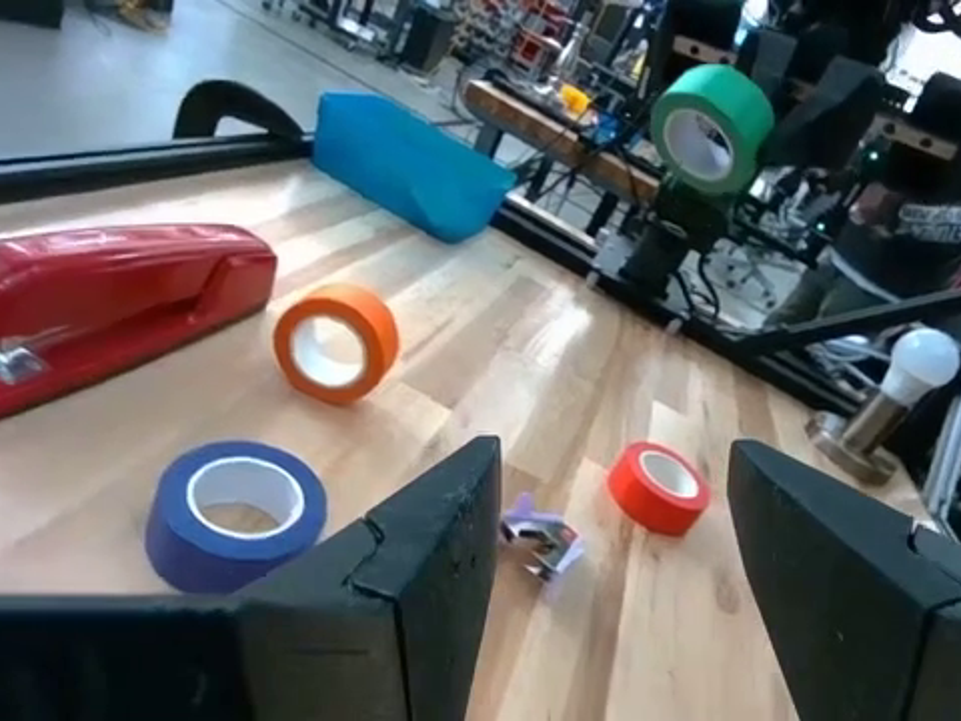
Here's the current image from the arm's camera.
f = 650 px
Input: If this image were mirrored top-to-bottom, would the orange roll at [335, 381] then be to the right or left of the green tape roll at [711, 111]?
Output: left
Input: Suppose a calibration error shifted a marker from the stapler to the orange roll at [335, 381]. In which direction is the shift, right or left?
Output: right
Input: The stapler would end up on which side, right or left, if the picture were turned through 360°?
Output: left
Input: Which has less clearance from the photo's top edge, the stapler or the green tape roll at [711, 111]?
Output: the green tape roll
